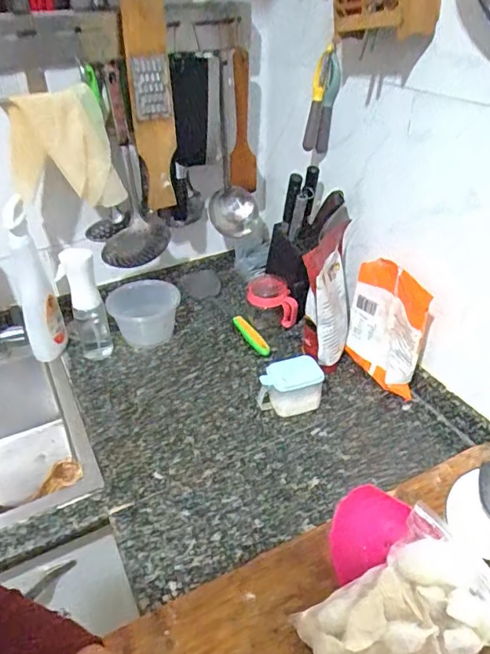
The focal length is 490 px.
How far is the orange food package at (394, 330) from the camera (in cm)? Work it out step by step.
Edges: (405, 269), (379, 386)
Physical size ≈ 20.1 cm
Apparent size = √((405 - 379)² + (386 - 269)²) = 120 px
Depth = focal length × physical size / apparent size = 490 × 20.1 / 120 = 82.1 cm
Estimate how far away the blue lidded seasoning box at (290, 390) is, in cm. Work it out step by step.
Edges: (259, 379), (324, 379)
Physical size ≈ 11.0 cm
Apparent size = 324 - 259 = 65 px
Depth = focal length × physical size / apparent size = 490 × 11.0 / 65 = 82.9 cm
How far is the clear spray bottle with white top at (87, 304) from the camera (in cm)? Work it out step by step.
Edges: (68, 247), (96, 360)
Physical size ≈ 21.6 cm
Apparent size = √((96 - 68)² + (360 - 247)²) = 116 px
Depth = focal length × physical size / apparent size = 490 × 21.6 / 116 = 91.2 cm
